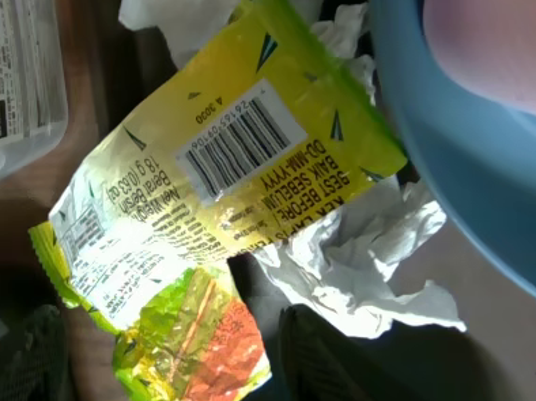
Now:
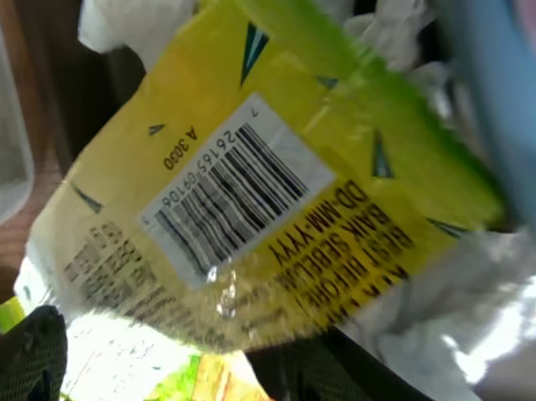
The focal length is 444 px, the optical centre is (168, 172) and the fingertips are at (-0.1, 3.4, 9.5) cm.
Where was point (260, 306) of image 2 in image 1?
[249, 219]
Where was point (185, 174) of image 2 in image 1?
[210, 127]
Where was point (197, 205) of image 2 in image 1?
[216, 149]
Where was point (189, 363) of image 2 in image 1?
[183, 278]
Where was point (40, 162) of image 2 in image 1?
[72, 113]
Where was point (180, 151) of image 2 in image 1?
[209, 111]
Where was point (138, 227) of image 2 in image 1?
[171, 161]
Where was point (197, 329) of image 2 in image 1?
[203, 237]
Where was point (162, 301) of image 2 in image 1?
[181, 215]
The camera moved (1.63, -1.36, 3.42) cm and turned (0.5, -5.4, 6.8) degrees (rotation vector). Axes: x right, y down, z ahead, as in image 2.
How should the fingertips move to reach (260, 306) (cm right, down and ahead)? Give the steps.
Same point in image 1: (249, 219)
Lens distortion: small
With the camera's turn undone = (249, 219) rotated by (-0.5, 5.4, -6.8) degrees = (299, 211)
Parallax in y = 211 - 306 = -95 px
Pixels from centre = 211 - 172 = 39 px
Depth = (focal length × move down - pixels from centre × move ahead) / parallax = (444 × (-1.36) - 39 × 3.42) / (-95) = (-603.84 - 133.38) / (-95) = -737.22 / (-95) = 7.8 cm
Right of the camera = (x - centre x) × depth / focal length = (260 - 168) × 7.8 / 444 = 1.6 cm
Down from the camera = (y - centre y) × depth / focal length = (306 - 172) × 7.8 / 444 = 2.4 cm
From the fingertips = (right, down, depth) - fingertips = (1.6, 2.4, 7.8) - (-0.1, 3.4, 9.5) = (1.7, -1.0, -1.7) cm
Would the fingertips close on that exact spot? maybe
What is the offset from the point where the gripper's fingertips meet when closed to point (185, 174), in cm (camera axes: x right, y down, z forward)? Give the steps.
Same point in image 1: (210, 127)
Lens distortion: small
With the camera's turn undone = (210, 127) rotated by (-0.5, 5.4, -6.8) degrees = (247, 123)
Parallax in x = 247 - 185 = 62 px
Pixels from centre = 247 - 168 = 79 px
Depth = (focal length × move right - pixels from centre × move ahead) / parallax = (444 × 1.63 - 79 × 3.42) / 62 = (723.72 - 270.18) / 62 = 453.54 / 62 = 7.3 cm
Right of the camera = (x - centre x) × depth / focal length = (185 - 168) × 7.3 / 444 = 0.3 cm
Down from the camera = (y - centre y) × depth / focal length = (174 - 172) × 7.3 / 444 = 0.0 cm
From the fingertips = (right, down, depth) - fingertips = (0.3, 0.0, 7.3) - (-0.1, 3.4, 9.5) = (0.4, -3.4, -2.2) cm
Would the fingertips close on that exact spot? no
